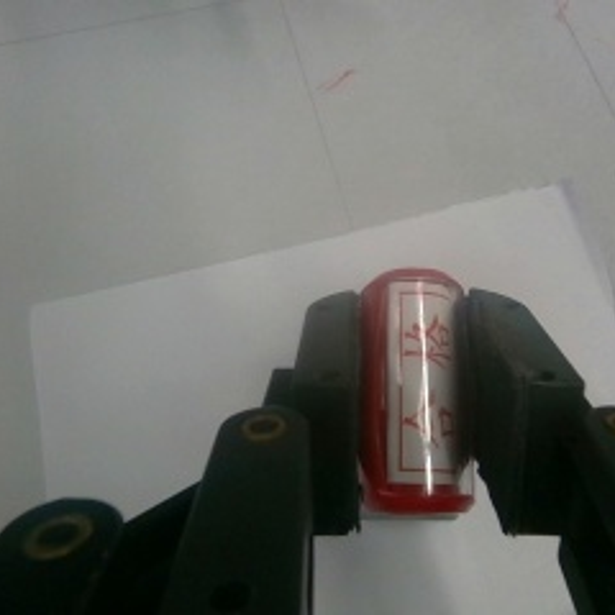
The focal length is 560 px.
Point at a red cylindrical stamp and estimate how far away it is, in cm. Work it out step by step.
Position in the image: (413, 452)
Edge pixels: (407, 269), (419, 512)
Apparent size = √((419 - 407)² + (512 - 269)²) = 243 px
Physical size ≈ 4.0 cm
Distance from the camera = focal length · physical size / apparent size = 560 · 4.0 / 243 = 9.2 cm
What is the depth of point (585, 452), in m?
0.069
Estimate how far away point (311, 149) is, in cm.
16.8
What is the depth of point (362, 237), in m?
0.157
